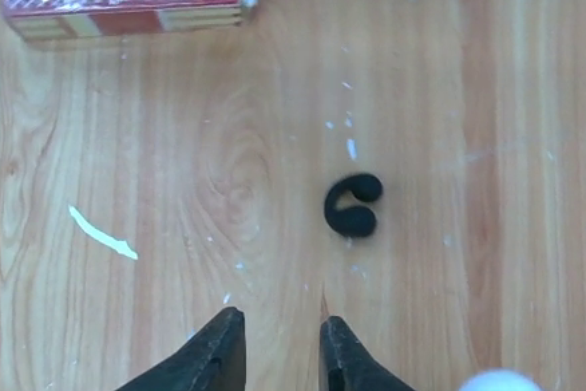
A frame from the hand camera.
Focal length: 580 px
**After going 0.1 m forward, am I still short of the black earbud at (349, 220)?**
No

**Is the black earbud at (349, 220) further left than the gripper is?**
No

